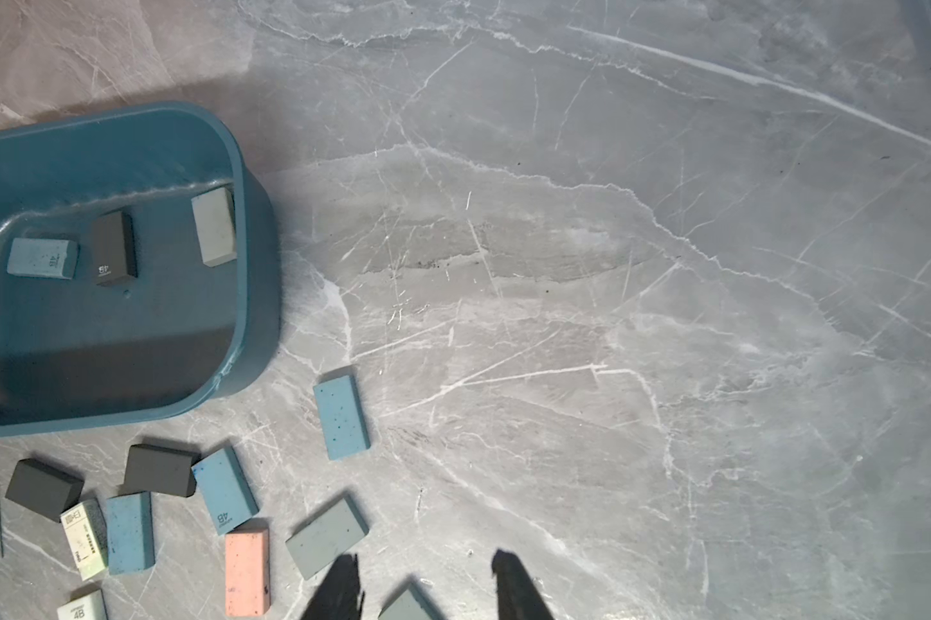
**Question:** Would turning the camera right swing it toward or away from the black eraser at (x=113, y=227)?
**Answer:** away from

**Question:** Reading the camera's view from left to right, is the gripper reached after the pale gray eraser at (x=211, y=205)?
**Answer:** yes

